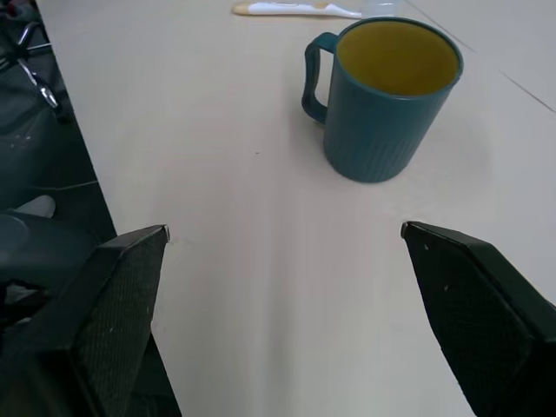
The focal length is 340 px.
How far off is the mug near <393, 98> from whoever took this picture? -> 20.1cm
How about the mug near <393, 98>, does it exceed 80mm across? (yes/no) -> Yes
